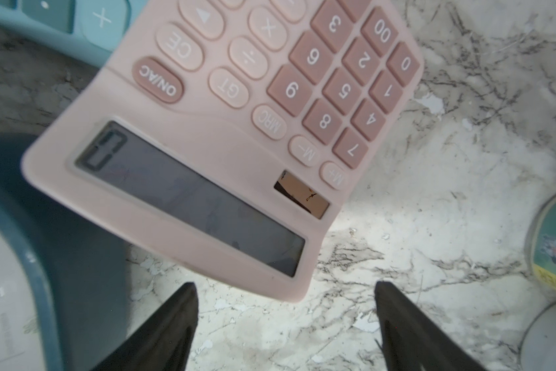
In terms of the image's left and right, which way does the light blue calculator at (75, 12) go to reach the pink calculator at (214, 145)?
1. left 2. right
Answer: 2.
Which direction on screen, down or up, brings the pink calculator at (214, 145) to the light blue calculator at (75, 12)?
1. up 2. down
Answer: 1.
